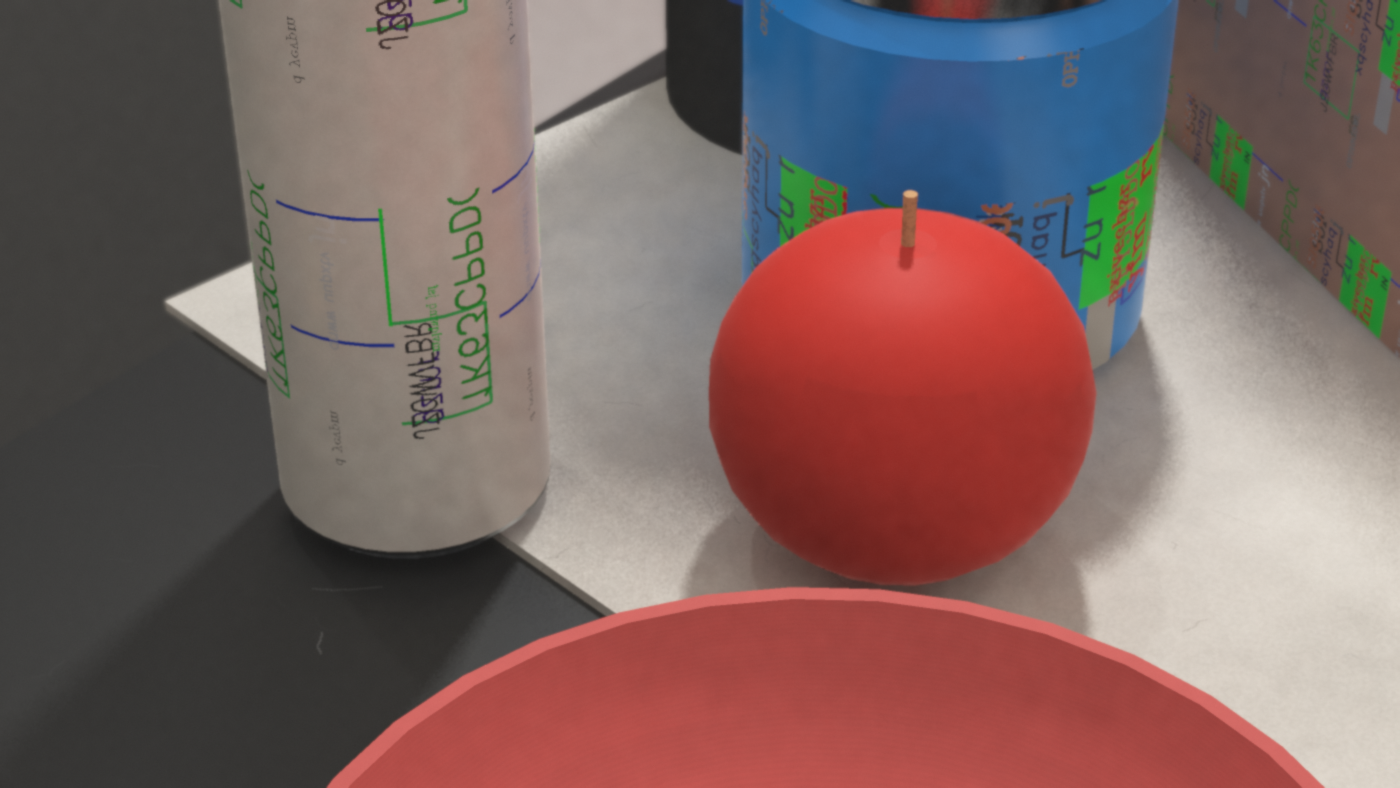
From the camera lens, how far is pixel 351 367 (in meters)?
0.444

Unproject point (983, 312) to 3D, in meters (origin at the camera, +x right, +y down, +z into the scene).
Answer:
(0.049, -0.014, 0.431)

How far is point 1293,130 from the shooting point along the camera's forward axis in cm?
54.8

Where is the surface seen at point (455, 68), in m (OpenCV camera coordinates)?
(-0.041, -0.054, 0.414)

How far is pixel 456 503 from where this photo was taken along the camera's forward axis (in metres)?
0.463

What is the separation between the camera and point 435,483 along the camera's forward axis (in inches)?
18.07

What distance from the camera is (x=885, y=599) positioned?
1.334ft

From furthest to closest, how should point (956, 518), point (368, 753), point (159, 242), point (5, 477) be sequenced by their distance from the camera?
1. point (159, 242)
2. point (5, 477)
3. point (956, 518)
4. point (368, 753)

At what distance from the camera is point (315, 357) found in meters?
0.446

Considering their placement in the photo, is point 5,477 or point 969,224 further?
point 5,477

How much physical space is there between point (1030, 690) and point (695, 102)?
9.56 inches

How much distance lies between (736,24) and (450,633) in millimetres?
187

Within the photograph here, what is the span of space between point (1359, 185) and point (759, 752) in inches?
8.14

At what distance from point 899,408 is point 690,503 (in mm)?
75

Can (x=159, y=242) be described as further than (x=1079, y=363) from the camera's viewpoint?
Yes

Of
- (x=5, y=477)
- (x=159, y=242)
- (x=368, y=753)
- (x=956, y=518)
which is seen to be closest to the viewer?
(x=368, y=753)

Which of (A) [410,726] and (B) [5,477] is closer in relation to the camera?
(A) [410,726]

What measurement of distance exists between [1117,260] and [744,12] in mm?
91

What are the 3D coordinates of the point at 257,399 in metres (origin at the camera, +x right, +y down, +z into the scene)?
(-0.093, 0.001, 0.521)

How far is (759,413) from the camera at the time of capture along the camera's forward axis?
436 millimetres

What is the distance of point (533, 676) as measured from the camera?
39.5cm

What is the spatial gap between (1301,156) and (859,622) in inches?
7.80

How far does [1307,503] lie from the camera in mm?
486
